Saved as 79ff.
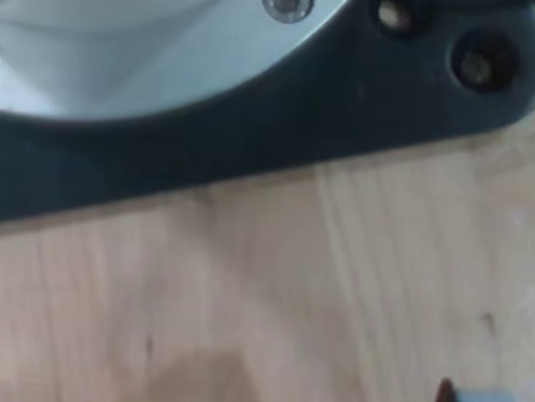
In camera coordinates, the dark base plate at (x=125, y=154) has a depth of 182 mm.
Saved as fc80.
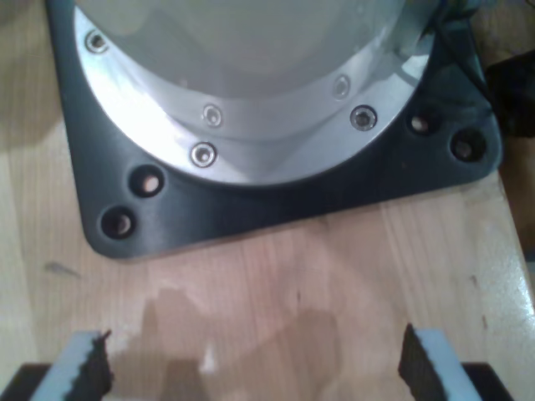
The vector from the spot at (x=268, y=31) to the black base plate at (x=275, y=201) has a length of 77 mm.
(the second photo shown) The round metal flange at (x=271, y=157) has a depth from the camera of 168 mm.
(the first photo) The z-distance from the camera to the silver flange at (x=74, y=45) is 170 mm.
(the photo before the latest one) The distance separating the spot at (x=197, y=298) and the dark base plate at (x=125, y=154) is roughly 28 mm.
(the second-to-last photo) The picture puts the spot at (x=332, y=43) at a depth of 190 mm.
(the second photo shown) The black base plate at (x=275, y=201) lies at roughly 178 mm from the camera.
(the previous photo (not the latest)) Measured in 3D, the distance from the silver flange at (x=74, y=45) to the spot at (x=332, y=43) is 48 mm.
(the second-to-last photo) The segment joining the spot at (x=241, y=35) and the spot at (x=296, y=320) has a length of 51 mm.
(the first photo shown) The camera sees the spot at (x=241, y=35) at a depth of 175 mm.
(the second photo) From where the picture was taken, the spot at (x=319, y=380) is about 174 mm away.
